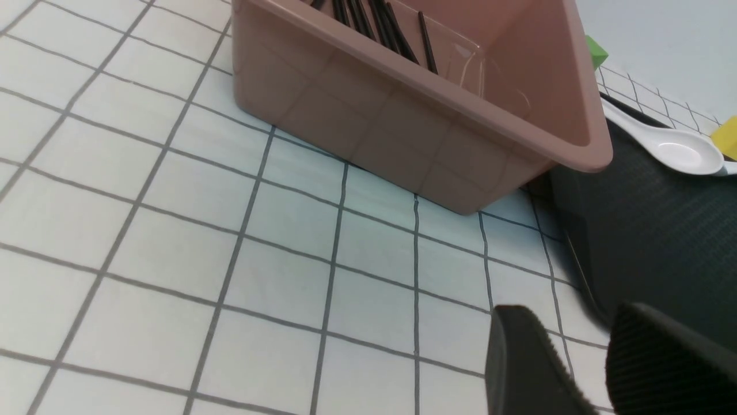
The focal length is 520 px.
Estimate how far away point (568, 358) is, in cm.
31.0
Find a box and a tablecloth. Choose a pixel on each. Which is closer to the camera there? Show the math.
Box: pixel (403, 132), depth ≈ 29.2 cm
Tablecloth: pixel (173, 202), depth ≈ 26.0 cm
Compare the depths: 26.0 < 29.2
Closer to the camera: tablecloth
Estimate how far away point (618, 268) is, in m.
0.359
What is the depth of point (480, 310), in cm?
30.2
